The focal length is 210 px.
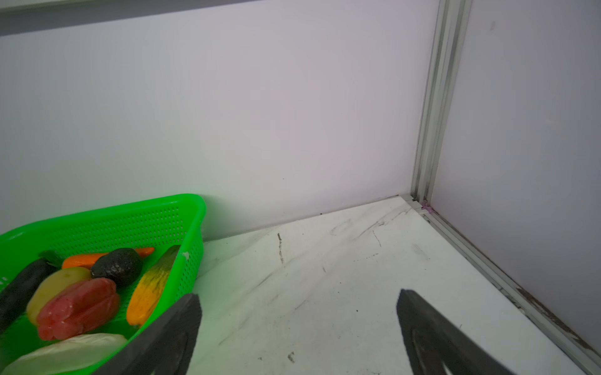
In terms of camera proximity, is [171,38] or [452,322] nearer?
[452,322]

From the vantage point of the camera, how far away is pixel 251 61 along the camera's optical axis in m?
0.316

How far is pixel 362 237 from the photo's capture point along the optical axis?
38.2cm

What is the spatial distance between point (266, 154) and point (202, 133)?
11.2 centimetres

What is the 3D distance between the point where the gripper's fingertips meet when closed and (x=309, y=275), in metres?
0.254

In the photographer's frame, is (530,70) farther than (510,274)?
No

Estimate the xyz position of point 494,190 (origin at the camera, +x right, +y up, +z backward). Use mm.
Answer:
(288, -13, -306)

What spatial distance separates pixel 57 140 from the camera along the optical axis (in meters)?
0.318

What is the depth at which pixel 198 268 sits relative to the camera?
359 millimetres

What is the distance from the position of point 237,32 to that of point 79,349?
1.375 ft

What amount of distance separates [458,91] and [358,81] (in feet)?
0.519

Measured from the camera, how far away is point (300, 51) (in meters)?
0.323

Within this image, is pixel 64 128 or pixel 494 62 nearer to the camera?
pixel 494 62

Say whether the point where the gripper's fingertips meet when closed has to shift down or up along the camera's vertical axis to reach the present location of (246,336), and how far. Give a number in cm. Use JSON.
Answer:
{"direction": "down", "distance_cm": 13.7}

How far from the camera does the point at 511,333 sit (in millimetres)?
238

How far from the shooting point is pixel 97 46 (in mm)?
276

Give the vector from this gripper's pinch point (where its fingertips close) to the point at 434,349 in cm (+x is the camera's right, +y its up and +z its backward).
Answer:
(4.8, -0.3, 2.3)

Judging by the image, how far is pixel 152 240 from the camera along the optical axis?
402mm

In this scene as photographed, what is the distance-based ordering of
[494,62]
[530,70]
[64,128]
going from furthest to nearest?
[64,128], [494,62], [530,70]

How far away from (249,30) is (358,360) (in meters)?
0.418

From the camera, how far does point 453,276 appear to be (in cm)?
30.1

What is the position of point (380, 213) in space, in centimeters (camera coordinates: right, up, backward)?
(16.9, -6.1, -42.6)

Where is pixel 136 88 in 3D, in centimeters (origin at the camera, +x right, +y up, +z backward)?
(-23.2, 12.6, -30.5)

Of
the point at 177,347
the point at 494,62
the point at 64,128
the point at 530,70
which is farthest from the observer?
the point at 64,128

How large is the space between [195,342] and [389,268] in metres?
0.305

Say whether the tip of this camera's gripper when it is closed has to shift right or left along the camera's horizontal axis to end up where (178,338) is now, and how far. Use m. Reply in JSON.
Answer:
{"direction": "left", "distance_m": 0.043}

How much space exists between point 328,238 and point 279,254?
0.303 ft
